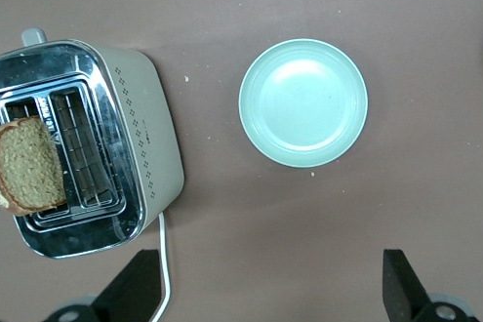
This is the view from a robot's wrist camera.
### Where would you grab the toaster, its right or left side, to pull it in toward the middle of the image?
right

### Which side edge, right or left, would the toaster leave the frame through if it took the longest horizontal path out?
right

